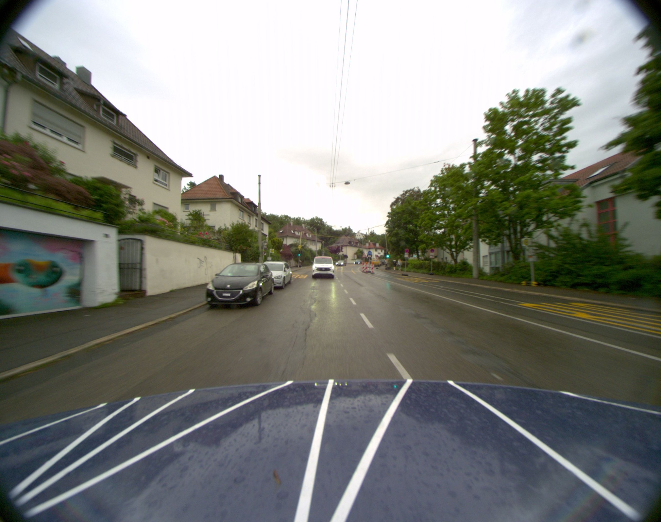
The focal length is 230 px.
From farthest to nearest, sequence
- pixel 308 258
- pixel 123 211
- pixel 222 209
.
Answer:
1. pixel 308 258
2. pixel 222 209
3. pixel 123 211

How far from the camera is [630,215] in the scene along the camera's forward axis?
13876mm

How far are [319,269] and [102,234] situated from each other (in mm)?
14372

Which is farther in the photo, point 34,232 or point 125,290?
point 125,290

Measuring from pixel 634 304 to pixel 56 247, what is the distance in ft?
55.8

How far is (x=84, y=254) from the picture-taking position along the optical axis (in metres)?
6.83

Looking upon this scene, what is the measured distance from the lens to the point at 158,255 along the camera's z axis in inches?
371

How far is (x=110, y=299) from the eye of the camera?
7222 millimetres

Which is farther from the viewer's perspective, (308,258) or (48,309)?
(308,258)

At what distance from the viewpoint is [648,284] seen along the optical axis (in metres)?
7.91

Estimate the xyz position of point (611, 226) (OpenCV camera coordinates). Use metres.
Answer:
(18.40, -2.47, 15.27)

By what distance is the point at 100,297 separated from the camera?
6.92 m

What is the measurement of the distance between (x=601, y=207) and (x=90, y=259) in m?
27.8

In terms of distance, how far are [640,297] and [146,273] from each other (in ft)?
58.7

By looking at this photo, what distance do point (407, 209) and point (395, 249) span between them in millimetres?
8230

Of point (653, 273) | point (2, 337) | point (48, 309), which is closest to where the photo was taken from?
point (2, 337)

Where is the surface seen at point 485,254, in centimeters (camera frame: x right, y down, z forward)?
(1795, -105, 2713)

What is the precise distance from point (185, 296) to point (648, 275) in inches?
664

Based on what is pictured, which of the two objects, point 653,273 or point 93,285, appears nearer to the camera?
point 93,285

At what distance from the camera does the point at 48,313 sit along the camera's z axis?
599cm

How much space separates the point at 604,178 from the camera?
15.2 metres

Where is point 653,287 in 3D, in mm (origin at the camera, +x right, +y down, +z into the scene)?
(10889, 821, 7864)

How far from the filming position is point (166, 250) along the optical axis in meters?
9.89
